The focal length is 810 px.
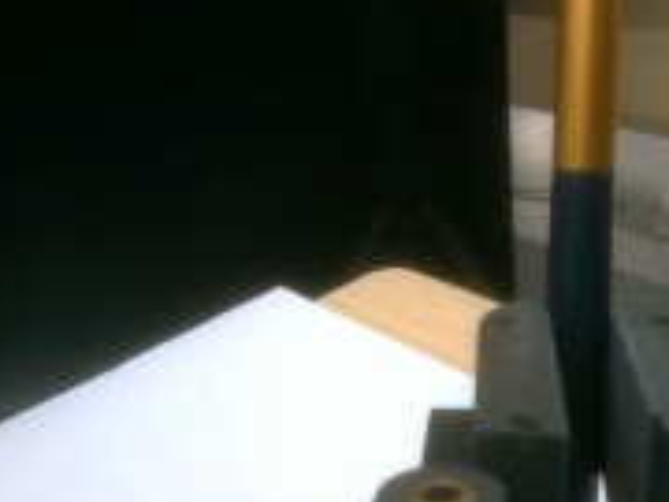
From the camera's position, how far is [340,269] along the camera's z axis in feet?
4.314

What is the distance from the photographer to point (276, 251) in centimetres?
121.4

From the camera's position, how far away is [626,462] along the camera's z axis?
81mm

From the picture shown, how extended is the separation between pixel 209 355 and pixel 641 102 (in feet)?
4.911

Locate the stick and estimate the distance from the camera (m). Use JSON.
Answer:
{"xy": [585, 50], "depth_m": 0.096}

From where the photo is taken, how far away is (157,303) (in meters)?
1.094

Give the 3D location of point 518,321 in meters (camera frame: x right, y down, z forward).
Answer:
(0.024, 0.009, 0.102)

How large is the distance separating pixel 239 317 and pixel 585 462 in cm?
46.8

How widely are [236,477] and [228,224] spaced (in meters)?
0.751

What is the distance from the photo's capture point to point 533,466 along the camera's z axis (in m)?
0.073

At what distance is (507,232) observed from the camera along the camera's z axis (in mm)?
1480

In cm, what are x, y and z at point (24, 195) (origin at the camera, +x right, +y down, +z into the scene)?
(-31.8, -5.6, 94.4)

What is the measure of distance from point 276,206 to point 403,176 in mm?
235

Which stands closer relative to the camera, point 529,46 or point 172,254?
point 172,254

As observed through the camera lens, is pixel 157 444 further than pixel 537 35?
No

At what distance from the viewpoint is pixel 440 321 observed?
54.8cm

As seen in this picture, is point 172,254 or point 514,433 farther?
point 172,254

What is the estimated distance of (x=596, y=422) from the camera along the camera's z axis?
9.6 centimetres
